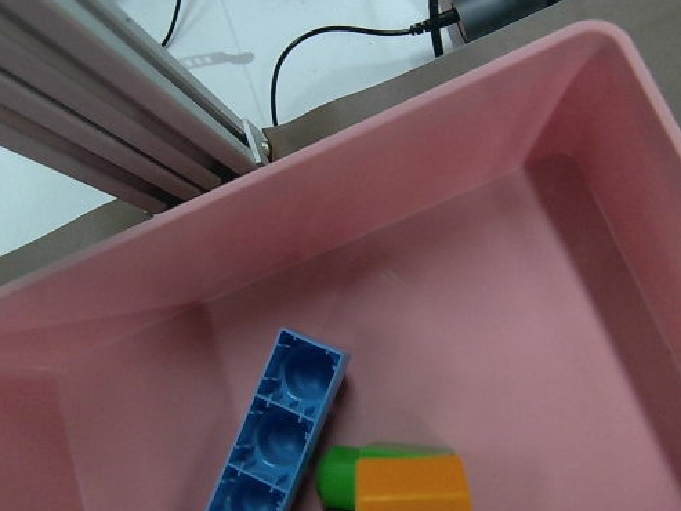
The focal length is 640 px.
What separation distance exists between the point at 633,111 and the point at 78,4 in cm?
18.3

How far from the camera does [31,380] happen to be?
341 mm

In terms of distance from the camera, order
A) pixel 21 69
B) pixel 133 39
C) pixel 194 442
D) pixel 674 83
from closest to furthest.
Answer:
1. pixel 21 69
2. pixel 133 39
3. pixel 674 83
4. pixel 194 442

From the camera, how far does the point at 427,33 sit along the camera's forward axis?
0.45 metres

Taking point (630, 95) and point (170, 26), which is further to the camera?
point (170, 26)

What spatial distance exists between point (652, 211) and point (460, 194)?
9.8 centimetres

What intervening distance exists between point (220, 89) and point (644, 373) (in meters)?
0.36

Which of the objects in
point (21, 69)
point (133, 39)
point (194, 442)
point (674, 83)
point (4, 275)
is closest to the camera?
point (21, 69)

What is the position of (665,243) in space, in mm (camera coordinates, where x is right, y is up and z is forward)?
(122, 4, 239)

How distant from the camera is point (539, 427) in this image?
28.7 cm

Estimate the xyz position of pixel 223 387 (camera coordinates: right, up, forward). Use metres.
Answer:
(-0.061, -0.068, 0.331)

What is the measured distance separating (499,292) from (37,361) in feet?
0.79

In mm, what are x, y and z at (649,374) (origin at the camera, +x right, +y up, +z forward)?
(136, -53, 279)

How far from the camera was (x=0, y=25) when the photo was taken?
0.599ft

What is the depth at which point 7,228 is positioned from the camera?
0.52 m

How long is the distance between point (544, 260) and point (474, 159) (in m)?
0.06

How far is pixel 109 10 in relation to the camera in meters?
0.21

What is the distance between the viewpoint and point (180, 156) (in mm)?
287

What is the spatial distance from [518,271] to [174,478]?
0.20 m

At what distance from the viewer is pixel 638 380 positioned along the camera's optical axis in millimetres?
280

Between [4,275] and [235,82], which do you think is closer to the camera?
[4,275]

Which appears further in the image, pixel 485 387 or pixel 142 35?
pixel 485 387

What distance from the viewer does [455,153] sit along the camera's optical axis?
27.0cm
